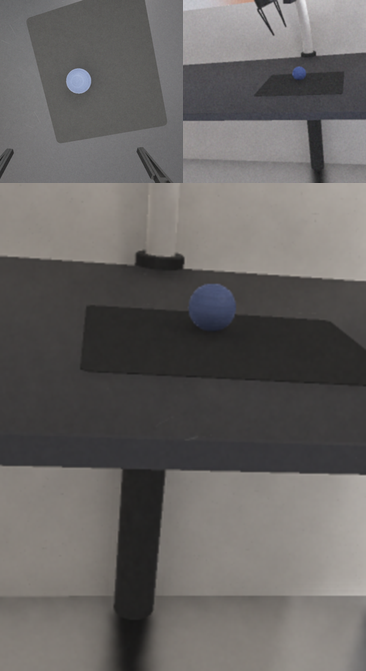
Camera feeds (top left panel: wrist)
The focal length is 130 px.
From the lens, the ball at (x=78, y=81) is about 10.2 inches away.
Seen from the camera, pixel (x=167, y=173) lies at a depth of 13.2 inches.
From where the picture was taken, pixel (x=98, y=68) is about 12.2 inches away.
